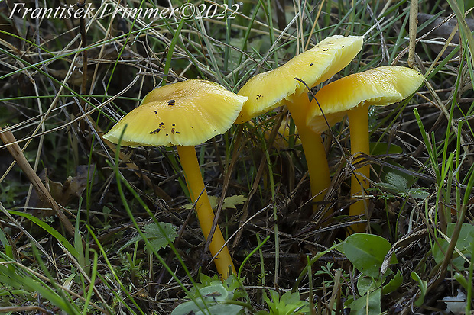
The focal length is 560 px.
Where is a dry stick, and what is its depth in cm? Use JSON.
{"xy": [449, 250], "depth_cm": 14.9}
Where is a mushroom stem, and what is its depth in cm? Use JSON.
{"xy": [204, 210], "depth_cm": 19.1}
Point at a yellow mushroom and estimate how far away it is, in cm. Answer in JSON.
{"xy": [185, 132], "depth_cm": 16.9}
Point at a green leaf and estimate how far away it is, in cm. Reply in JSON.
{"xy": [226, 203], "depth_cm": 20.2}
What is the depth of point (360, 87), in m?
0.178
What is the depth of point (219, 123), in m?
0.172
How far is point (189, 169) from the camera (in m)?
0.189
